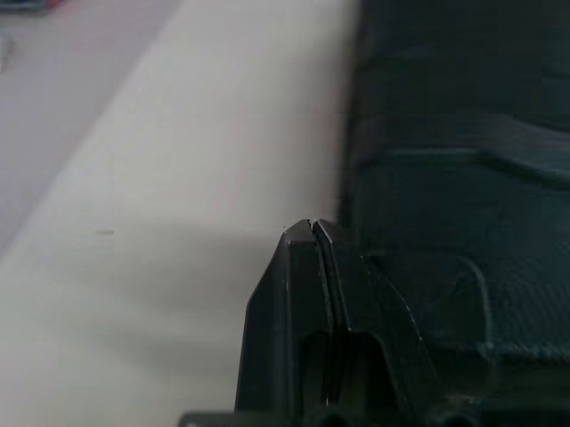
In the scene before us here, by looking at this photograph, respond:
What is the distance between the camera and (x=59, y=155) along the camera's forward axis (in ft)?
0.617

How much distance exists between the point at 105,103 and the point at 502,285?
21.4 centimetres

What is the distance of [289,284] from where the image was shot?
6.7 cm

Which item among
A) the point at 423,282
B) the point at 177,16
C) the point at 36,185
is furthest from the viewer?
the point at 177,16

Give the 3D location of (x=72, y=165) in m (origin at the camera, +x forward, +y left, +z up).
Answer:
(0.182, 0.111, 0.025)

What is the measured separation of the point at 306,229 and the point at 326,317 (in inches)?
1.10

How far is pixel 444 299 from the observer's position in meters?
0.075

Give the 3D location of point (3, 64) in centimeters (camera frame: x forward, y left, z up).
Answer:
(23.7, 19.3, 10.3)

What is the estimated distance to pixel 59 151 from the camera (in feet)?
0.620

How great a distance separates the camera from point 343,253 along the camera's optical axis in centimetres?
7.3

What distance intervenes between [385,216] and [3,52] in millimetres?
293

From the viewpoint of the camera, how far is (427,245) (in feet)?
0.273

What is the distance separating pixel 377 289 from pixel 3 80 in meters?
0.280

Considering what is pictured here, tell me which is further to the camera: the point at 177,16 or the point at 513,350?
the point at 177,16

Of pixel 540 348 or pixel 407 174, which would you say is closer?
pixel 540 348

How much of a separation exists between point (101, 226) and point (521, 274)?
6.15 inches

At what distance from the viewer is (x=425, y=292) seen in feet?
0.252

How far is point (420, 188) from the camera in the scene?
0.094m

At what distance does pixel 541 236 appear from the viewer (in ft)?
0.264

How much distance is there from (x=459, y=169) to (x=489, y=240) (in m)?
0.024

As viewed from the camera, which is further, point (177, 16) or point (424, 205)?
point (177, 16)

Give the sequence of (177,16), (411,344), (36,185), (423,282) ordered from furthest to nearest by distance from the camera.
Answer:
(177,16) → (36,185) → (423,282) → (411,344)

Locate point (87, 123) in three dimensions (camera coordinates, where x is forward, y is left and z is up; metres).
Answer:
(0.197, 0.112, 0.052)
